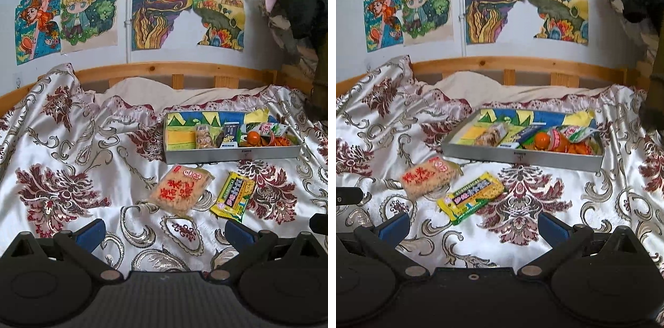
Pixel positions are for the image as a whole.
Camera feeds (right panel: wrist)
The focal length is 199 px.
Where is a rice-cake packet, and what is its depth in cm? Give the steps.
Location: (426, 178)
Endpoints: (404, 188), (456, 163)
Span in pixels = √((456 - 404)² + (188 - 163)²) = 58 px
Actual span ≈ 10.8 cm
Depth = focal length · actual span / span in pixels = 199 · 10.8 / 58 = 37.1 cm
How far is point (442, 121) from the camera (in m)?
0.589
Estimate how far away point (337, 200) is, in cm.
15.7
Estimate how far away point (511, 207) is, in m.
0.311
